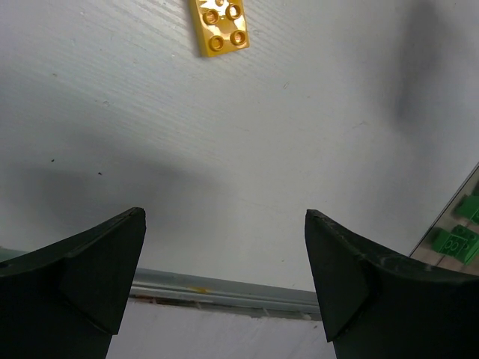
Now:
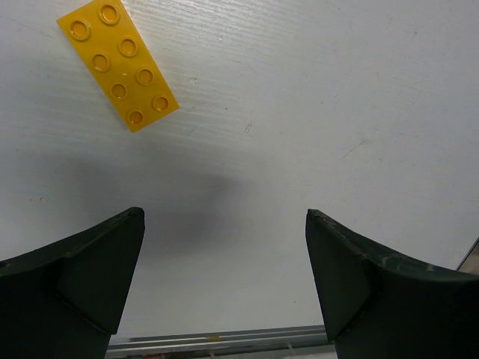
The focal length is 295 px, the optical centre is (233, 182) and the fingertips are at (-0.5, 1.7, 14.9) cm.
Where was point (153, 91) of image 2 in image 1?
[236, 26]
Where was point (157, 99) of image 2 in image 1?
[236, 34]
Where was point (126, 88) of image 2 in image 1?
[219, 17]
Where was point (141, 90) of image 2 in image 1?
[227, 22]
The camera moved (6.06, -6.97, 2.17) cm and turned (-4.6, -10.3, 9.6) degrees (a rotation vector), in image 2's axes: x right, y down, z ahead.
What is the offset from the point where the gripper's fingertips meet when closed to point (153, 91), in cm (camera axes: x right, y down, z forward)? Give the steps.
In image 1: (236, 26)
Lens distortion: small
With the camera's turn undone = (236, 26) rotated by (4.6, 10.3, -9.6) degrees = (261, -10)
Disparity in x = 261 − 153 = 108 px
Pixels from centre = 261 − 233 = 28 px
Depth = (focal length × move right − pixels from centre × move ahead) ÷ disparity = (295 × 6.06 − 28 × 2.17) ÷ 108 = (1787.7 − 60.76) ÷ 108 = 1726.94 ÷ 108 = 16.0 cm
Right of the camera = (x − centre x) × depth ÷ focal length = (153 − 233) × 16.0 ÷ 295 = -4.3 cm
Down from the camera = (y − centre y) × depth ÷ focal length = (91 − 182) × 16.0 ÷ 295 = -4.9 cm
From the fingertips = (right, down, depth) − fingertips = (-4.3, -4.9, 16.0) − (-0.5, 1.7, 14.9) = (-3.8, -6.6, 1.1) cm
Between the fingers? no
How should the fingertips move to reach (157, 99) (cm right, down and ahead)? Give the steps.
In image 1: (236, 34)
Lens distortion: small
With the camera's turn undone = (236, 34) rotated by (4.6, 10.3, -9.6) degrees = (262, -2)
Disparity in x = 262 − 157 = 105 px
Pixels from centre = 262 − 233 = 29 px
Depth = (focal length × move right − pixels from centre × move ahead) ÷ disparity = (295 × 6.06 − 29 × 2.17) ÷ 105 = (1787.7 − 62.93) ÷ 105 = 1724.77 ÷ 105 = 16.4 cm
Right of the camera = (x − centre x) × depth ÷ focal length = (157 − 233) × 16.4 ÷ 295 = -4.2 cm
Down from the camera = (y − centre y) × depth ÷ focal length = (99 − 182) × 16.4 ÷ 295 = -4.6 cm
From the fingertips = (right, down, depth) − fingertips = (-4.2, -4.6, 16.4) − (-0.5, 1.7, 14.9) = (-3.7, -6.3, 1.5) cm
Between the fingers? no
